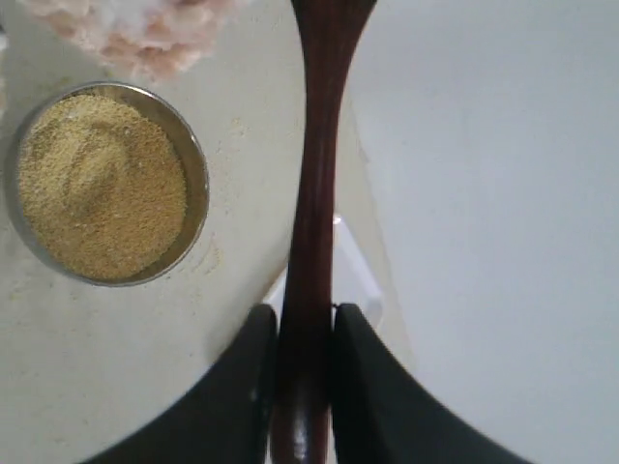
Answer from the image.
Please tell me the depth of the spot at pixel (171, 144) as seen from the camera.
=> roughly 14.7 inches
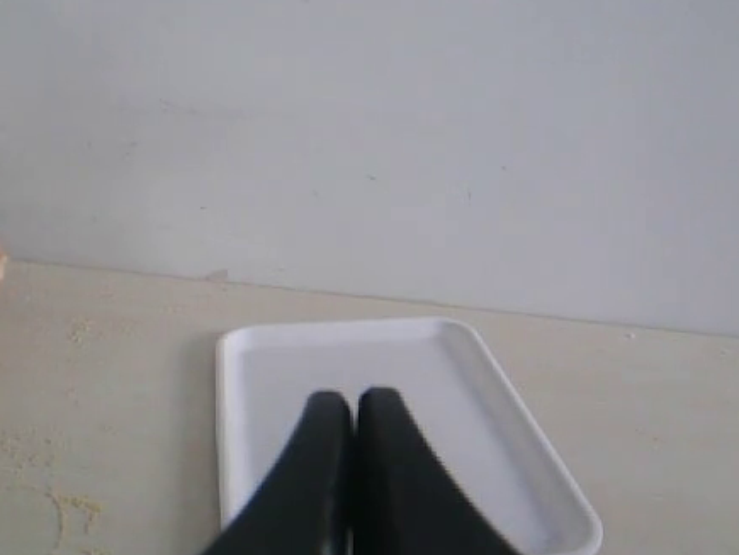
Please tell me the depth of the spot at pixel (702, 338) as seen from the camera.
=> roughly 26.8 inches
